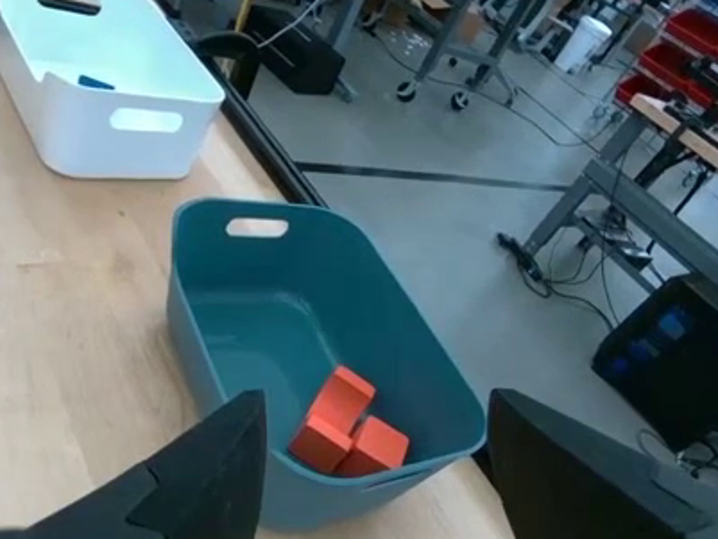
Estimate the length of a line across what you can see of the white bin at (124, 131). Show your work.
Actual size ≈ 16.8 cm
Opposite edges: (6, 83), (217, 83)
Apparent size = 217 − 6 = 211 px
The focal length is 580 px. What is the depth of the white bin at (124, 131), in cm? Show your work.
Distance = focal length × actual size / apparent size = 580 × 16.8 / 211 = 46.2 cm
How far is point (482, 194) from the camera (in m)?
3.04
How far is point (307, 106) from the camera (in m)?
2.85
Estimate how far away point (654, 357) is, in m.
2.12
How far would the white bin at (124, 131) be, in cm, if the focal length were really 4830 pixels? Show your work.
Distance = focal length × actual size / apparent size = 4830 × 16.8 / 211 = 384.6 cm
